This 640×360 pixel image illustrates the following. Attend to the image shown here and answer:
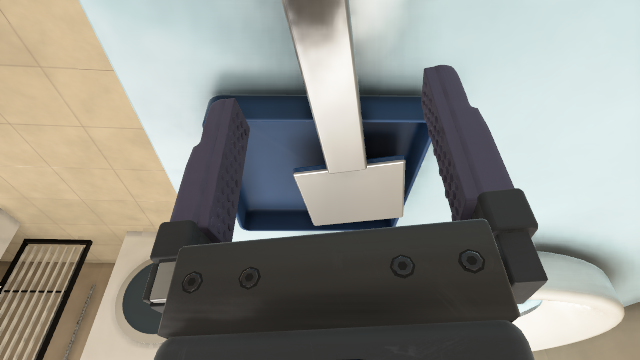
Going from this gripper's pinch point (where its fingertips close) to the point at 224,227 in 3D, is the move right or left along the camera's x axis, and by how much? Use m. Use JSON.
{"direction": "left", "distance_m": 0.033}

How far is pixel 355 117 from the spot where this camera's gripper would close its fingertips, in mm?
39

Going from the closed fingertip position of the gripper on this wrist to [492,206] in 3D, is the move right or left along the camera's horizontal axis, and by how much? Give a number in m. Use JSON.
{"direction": "right", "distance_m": 0.037}

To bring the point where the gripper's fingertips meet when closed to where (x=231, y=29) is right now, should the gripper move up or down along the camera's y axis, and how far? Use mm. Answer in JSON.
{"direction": "up", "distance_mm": 42}

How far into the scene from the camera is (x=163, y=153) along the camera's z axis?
23.2cm

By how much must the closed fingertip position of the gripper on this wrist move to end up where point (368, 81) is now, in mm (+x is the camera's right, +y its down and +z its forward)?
(23, -24, 58)

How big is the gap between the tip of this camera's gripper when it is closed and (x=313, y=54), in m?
0.023

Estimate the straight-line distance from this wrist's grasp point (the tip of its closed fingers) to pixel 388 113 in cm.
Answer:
6.4

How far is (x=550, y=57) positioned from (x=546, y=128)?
0.059 metres

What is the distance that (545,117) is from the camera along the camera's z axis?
0.209m

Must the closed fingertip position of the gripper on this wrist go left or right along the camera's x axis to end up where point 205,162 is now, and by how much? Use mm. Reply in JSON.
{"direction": "left", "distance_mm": 40}

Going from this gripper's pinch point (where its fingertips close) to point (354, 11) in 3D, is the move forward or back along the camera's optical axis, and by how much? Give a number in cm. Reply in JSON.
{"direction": "forward", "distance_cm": 2.7}

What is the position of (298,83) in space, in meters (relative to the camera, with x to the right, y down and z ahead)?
(-0.012, -0.054, 0.186)

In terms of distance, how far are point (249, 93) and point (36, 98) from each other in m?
1.577

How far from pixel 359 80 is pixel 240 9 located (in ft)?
0.231

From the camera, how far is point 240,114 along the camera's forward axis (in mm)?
128

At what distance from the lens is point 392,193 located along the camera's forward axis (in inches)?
8.89

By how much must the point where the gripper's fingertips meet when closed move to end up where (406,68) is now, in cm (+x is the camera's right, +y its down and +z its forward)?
(4.3, -2.9, 5.2)

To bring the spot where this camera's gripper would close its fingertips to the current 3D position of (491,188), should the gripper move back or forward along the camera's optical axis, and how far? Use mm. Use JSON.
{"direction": "back", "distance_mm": 44}

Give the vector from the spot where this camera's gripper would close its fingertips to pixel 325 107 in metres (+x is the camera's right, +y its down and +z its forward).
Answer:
(-0.001, -0.004, 0.031)
